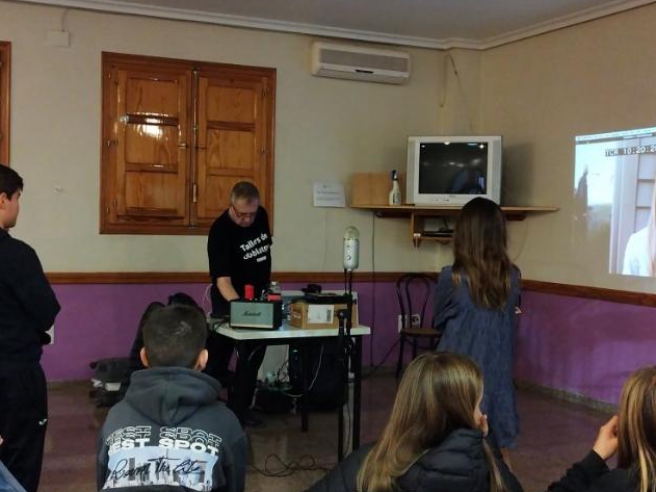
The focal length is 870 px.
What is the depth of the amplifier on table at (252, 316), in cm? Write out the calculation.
Edge pixels: (229, 313), (282, 315)
Real size ≈ 26.7 cm
Size in the image = sqrt((282 - 229)^2 + (315 - 313)^2) = 53 px
Depth = focal length * real size / size in the image = 870 * 26.7 / 53 = 438.3 cm
